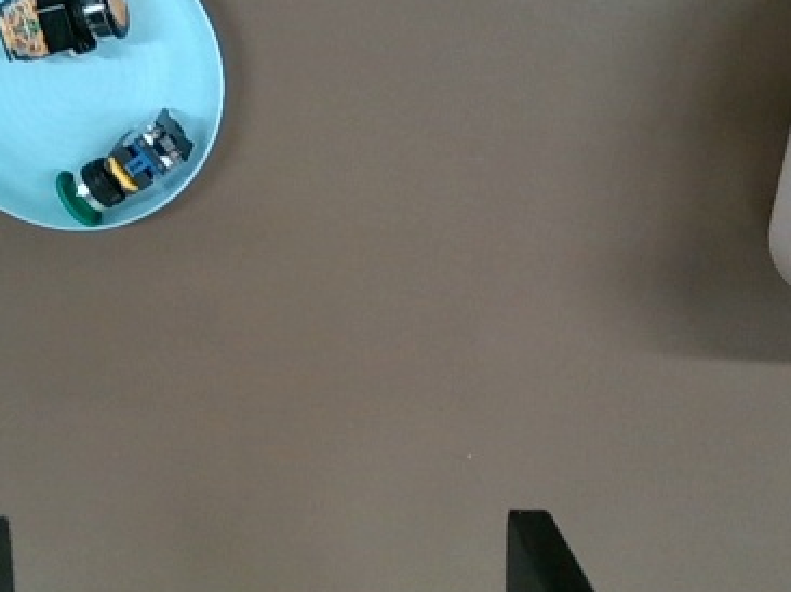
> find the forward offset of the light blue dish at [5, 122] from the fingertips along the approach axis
Roughly 36.1 cm.
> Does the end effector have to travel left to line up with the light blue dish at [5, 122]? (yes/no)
Yes.
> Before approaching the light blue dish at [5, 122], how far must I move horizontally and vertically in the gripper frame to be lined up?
Left by 18.4 cm, up by 8.7 cm.
